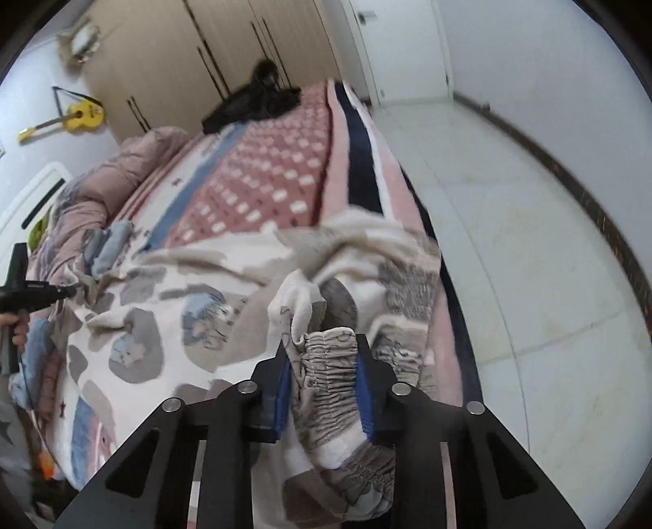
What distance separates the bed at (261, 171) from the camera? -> 37.8 cm
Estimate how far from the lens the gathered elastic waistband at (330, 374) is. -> 10.0 cm
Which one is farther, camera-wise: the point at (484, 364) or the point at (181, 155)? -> the point at (181, 155)
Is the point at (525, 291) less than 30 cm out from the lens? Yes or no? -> no
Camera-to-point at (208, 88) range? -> 135.4 cm
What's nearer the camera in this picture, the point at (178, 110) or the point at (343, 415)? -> the point at (343, 415)
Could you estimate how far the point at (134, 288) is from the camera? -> 28.5 cm
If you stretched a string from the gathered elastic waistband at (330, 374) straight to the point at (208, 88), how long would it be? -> 211.3 cm
